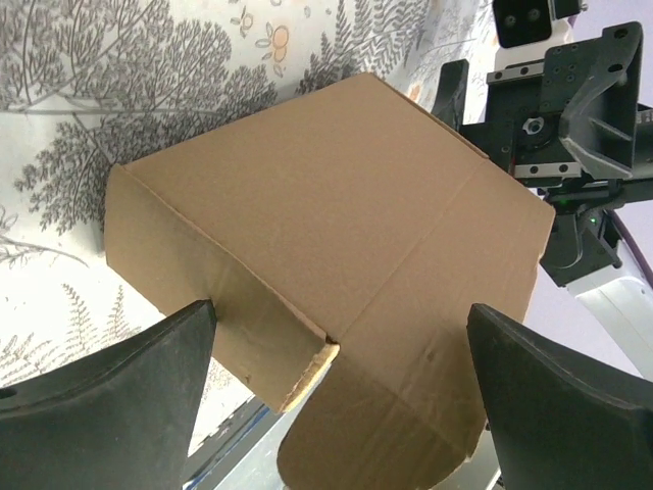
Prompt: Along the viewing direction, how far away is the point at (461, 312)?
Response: 15.6 cm or so.

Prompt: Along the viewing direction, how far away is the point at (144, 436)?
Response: 9.7 cm or so.

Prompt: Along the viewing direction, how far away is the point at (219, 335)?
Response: 15.4 cm or so.

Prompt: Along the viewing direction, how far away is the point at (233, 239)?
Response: 14.0 cm or so.

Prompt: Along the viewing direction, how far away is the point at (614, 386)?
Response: 7.3 cm or so.

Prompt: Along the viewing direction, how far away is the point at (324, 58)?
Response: 24.0 cm or so.

